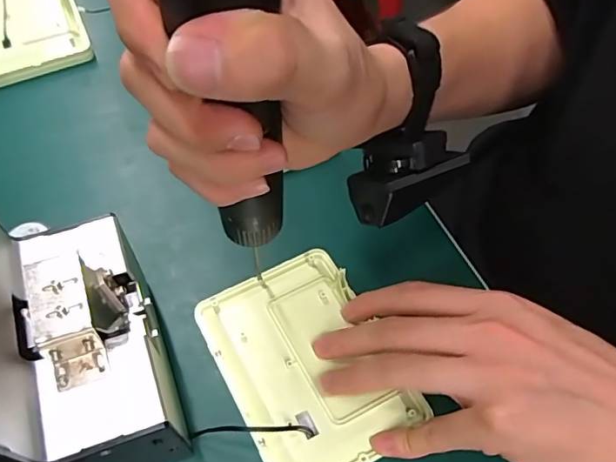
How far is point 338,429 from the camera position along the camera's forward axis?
0.905ft

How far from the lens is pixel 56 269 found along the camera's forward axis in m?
0.229

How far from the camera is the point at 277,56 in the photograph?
0.496 ft

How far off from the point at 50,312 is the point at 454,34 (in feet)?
0.871

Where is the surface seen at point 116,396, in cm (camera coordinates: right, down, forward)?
(-8.9, 7.7, 22.0)

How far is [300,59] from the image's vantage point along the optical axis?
0.158 meters

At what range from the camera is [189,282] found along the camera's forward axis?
0.341 m

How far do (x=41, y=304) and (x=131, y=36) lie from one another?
0.423ft

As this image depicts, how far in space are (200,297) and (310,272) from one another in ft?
0.253

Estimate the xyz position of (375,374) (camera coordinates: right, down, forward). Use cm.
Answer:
(3.5, 7.6, 25.9)

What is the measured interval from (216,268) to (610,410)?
23.9 cm

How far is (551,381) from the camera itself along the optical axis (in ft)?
0.749

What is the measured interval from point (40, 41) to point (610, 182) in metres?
0.457

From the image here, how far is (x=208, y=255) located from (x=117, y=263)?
10.0 centimetres

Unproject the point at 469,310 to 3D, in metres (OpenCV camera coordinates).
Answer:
(0.084, 0.042, 0.268)

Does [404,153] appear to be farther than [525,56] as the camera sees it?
No

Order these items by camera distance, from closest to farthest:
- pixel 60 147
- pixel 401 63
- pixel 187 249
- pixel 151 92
1. pixel 151 92
2. pixel 401 63
3. pixel 187 249
4. pixel 60 147

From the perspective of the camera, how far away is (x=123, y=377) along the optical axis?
0.225m

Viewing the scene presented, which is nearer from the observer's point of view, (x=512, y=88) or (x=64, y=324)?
(x=64, y=324)

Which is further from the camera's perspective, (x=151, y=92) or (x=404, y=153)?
(x=404, y=153)

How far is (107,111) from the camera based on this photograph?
42.6 cm

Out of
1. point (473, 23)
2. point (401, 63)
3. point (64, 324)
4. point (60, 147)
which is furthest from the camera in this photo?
point (60, 147)

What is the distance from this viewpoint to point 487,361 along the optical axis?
0.236 meters
